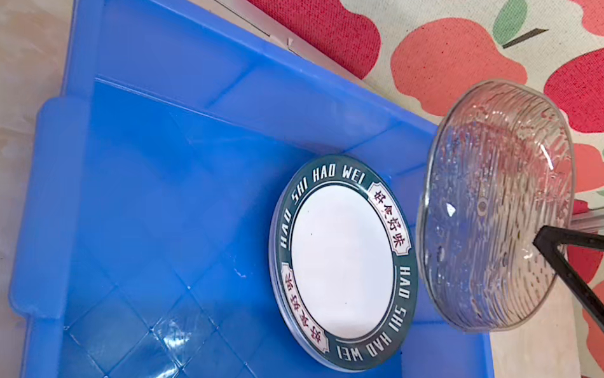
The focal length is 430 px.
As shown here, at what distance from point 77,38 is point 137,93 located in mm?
108

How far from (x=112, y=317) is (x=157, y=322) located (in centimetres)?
3.0

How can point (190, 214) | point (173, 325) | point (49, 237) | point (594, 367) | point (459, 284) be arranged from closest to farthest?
1. point (49, 237)
2. point (459, 284)
3. point (173, 325)
4. point (190, 214)
5. point (594, 367)

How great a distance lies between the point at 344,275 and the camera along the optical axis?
1.286 feet

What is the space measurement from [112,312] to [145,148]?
11.0 cm

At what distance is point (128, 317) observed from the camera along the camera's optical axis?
28.5 cm

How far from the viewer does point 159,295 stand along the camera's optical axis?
301 millimetres

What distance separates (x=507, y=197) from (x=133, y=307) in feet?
0.869

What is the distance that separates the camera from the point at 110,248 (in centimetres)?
28.8

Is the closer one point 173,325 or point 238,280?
point 173,325

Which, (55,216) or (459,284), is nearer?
(55,216)

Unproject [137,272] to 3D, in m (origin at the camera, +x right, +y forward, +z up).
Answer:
(-0.113, 0.295, -0.054)

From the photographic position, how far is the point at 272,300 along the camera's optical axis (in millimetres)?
356

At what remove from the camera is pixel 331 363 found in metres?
0.338

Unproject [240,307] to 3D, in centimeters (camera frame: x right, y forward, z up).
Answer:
(-4.8, 33.7, -8.8)

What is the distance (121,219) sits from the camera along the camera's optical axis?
29.8 centimetres

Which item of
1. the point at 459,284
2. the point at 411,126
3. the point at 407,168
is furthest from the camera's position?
the point at 407,168

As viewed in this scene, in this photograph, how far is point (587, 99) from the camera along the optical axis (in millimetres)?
553

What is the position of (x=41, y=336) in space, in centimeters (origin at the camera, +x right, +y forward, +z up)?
(-10.5, 17.4, -5.6)

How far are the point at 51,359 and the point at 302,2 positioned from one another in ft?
1.255

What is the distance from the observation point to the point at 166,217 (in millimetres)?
317

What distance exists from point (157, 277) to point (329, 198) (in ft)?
0.547
